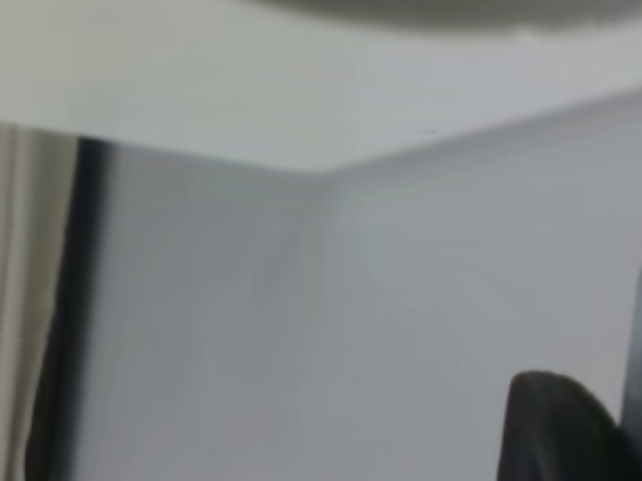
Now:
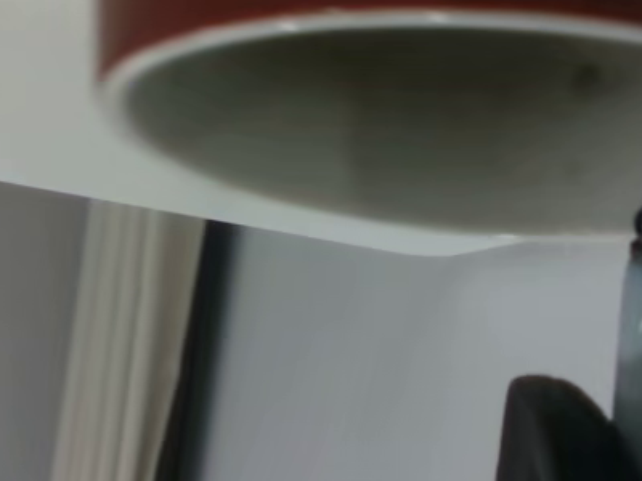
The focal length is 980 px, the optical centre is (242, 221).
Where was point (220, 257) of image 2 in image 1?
[93, 187]
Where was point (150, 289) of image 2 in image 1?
[21, 221]
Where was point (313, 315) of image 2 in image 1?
[193, 238]
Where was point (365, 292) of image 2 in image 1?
[245, 212]
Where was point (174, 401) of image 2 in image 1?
[50, 334]
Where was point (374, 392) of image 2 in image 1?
[258, 309]
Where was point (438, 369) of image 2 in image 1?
[321, 282]
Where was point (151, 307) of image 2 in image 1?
[23, 239]
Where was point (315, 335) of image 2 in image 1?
[195, 259]
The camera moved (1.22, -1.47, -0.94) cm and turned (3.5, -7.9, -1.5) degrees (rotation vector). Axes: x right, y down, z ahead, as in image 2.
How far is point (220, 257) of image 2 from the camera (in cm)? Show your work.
Same point in image 1: (93, 187)
Lens distortion: small
Without the rotation = (93, 187) rotated by (-3.5, 7.9, 1.5) degrees = (229, 245)
Shift in y = 245 − 257 = -12 px
Pixels from centre = 245 − 221 = 24 px
Depth = (focal length × move down − pixels from centre × move ahead) / shift = (980 × (-1.47) − 24 × (-0.94)) / (-12) = (-1440.6 − (-22.56)) / (-12) = -1418.04 / (-12) = 118.2 cm
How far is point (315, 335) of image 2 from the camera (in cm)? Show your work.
Same point in image 1: (195, 259)
Lens distortion: small
Without the rotation = (195, 259) rotated by (-3.5, 7.9, 1.5) degrees = (329, 320)
Shift in y = 320 − 335 = -15 px
Pixels from centre = 320 − 221 = 99 px
Depth = (focal length × move down − pixels from centre × move ahead) / shift = (980 × (-1.47) − 99 × (-0.94)) / (-15) = (-1440.6 − (-93.06)) / (-15) = -1347.54 / (-15) = 89.8 cm
